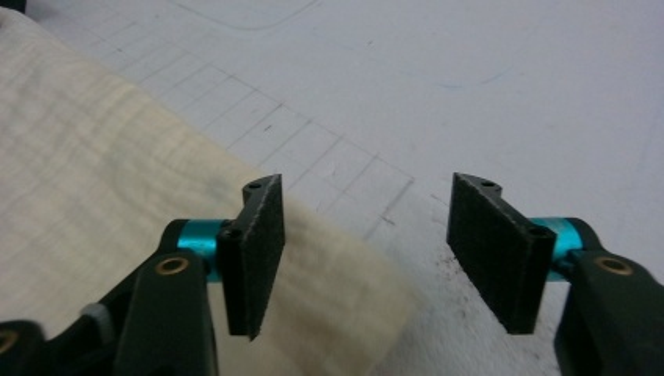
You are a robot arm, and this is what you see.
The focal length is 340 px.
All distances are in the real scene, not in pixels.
distance point (252, 259) to point (660, 207): 6.4in
point-to-point distance point (451, 281)–point (27, 144): 8.1in
further back: point (451, 281) or point (190, 152): Point (190, 152)
